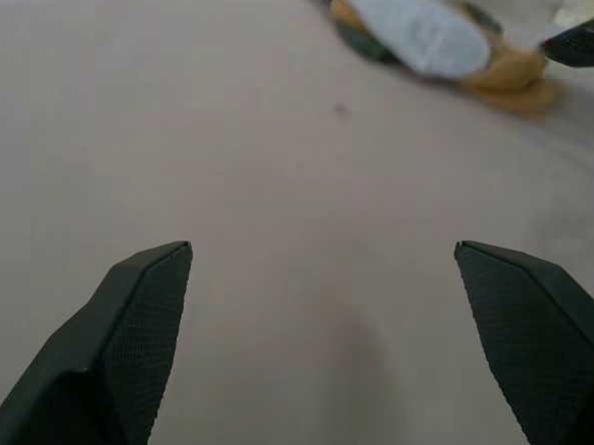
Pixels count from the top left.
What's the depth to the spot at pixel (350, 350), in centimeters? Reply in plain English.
The camera is separated from the spot at pixel (350, 350) by 12.8 centimeters.
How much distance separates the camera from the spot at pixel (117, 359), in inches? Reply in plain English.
Looking through the camera, the spot at pixel (117, 359) is about 2.4 inches away.
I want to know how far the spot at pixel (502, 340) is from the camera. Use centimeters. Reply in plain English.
From the lens, the spot at pixel (502, 340) is about 8.1 centimeters away.
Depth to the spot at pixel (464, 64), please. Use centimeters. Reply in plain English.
From where the picture was taken, the spot at pixel (464, 64) is about 26.9 centimeters away.
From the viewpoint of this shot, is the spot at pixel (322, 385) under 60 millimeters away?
no
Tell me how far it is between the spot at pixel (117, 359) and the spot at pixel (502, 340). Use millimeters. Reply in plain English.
Measured point to point, the spot at pixel (117, 359) and the spot at pixel (502, 340) are 73 millimeters apart.
